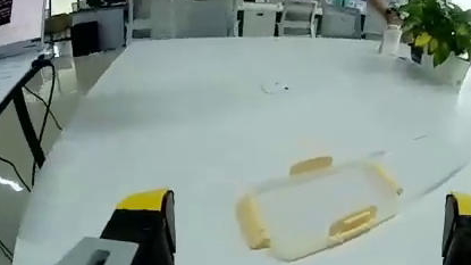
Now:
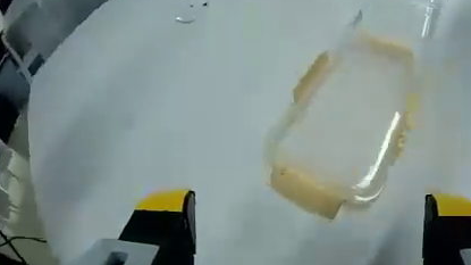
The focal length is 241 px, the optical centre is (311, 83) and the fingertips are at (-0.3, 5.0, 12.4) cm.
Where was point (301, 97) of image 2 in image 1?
[294, 175]
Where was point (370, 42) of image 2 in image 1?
[375, 171]
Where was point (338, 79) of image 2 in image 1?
[330, 181]
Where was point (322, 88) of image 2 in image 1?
[316, 180]
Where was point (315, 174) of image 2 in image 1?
[265, 221]
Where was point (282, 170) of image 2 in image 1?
[248, 203]
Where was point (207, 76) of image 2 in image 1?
[252, 131]
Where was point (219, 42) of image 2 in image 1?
[276, 117]
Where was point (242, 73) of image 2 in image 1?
[274, 143]
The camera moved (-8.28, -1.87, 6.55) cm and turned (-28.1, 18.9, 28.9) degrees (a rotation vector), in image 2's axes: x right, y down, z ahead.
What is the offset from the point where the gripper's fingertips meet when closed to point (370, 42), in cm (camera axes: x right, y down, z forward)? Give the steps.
Same point in image 1: (375, 171)
Lens distortion: too large to triangulate
Depth by eye ≈ 29.1 cm
Right of the camera ≈ 7.4 cm
Down from the camera ≈ -5.1 cm
From the fingertips = (right, down, depth) - fingertips = (7.4, -5.1, 29.1) - (-0.3, 5.0, 12.4) = (7.7, -10.1, 16.7) cm
Between the fingers? no
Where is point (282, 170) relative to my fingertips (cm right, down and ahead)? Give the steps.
Same point in image 1: (248, 203)
Lens distortion: large, but it mostly cancels out here
With the camera's turn undone = (248, 203) rotated by (28.1, -18.9, -28.9) degrees = (209, 119)
Disparity in x = 209 - 282 = -73 px
Pixels from centre = 209 - 311 = -102 px
Depth = (focal length · move right - pixels from centre · move ahead) / disparity = (241 · (-8.28) - (-102) · 6.55) / (-73) = (-1995.48 - (-668.1)) / (-73) = -1327.38 / (-73) = 18.2 cm
Right of the camera ≈ -2.3 cm
Down from the camera ≈ 6.9 cm
From the fingertips = (right, down, depth) - fingertips = (-2.3, 6.9, 18.2) - (-0.3, 5.0, 12.4) = (-2.0, 1.9, 5.8) cm
Between the fingers? no
